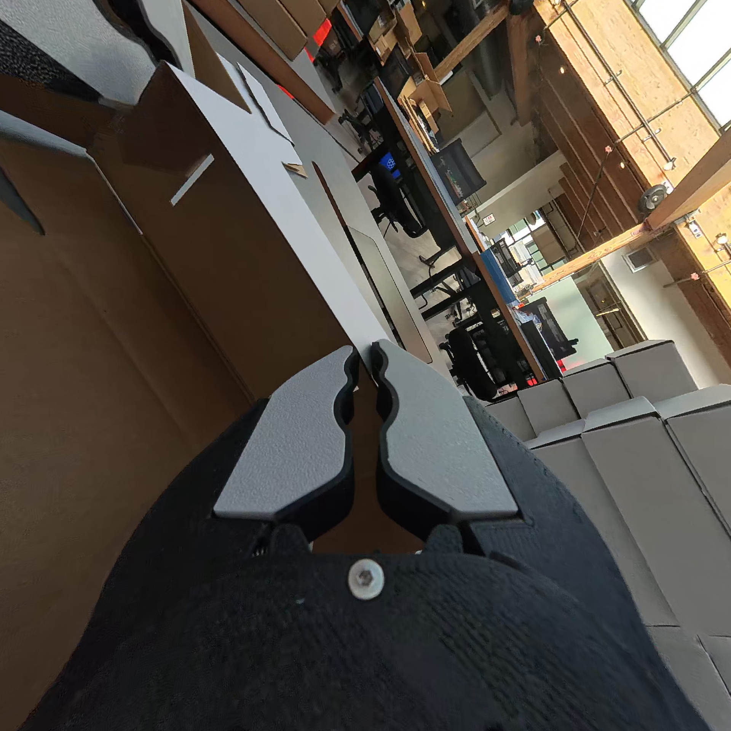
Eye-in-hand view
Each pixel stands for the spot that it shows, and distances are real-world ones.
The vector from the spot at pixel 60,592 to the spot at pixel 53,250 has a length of 5.9 inches.
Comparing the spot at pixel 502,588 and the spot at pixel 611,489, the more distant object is the spot at pixel 611,489.
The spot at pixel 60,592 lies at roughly 4.3 inches from the camera.
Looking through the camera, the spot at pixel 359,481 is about 5.5 inches away.
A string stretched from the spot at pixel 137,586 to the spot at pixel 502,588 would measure 2.4 inches.
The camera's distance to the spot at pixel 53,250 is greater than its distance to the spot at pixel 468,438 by 2.8 inches.
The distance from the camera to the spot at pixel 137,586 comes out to 2.1 inches.
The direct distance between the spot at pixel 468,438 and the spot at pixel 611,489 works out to 10.0 inches.
